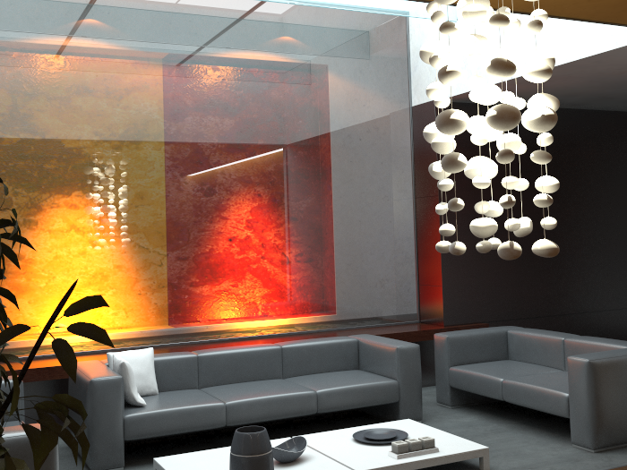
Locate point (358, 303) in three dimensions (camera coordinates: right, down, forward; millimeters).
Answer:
(484, 733, 8525)

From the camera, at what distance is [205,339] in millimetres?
7791

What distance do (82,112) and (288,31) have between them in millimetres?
2304

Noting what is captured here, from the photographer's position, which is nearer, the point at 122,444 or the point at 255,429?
the point at 255,429

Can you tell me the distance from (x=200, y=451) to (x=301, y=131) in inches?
149

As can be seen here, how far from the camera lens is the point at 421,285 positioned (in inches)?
346

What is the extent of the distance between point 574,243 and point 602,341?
2903 mm

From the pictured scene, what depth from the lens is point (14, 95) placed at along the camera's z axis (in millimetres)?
7061

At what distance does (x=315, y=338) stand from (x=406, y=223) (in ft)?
6.99

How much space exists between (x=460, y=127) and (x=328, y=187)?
16.3 feet

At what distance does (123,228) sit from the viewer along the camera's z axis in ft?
24.5

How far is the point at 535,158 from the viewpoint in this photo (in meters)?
3.51

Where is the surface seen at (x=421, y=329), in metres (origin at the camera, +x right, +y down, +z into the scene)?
(1.11, 0.97, 8.23)

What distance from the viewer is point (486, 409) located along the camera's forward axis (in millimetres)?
7179

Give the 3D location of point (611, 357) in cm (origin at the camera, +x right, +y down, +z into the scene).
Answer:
(216, 89, 578)

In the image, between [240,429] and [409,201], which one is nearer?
[240,429]

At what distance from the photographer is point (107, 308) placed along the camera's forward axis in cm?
739

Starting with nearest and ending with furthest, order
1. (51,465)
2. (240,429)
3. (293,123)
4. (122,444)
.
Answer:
(51,465) < (240,429) < (122,444) < (293,123)

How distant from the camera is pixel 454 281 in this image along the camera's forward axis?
334 inches

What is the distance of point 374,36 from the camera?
341 inches

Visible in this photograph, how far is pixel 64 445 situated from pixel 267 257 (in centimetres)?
265

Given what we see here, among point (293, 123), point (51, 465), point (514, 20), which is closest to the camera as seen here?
point (514, 20)

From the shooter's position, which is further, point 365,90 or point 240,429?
point 365,90
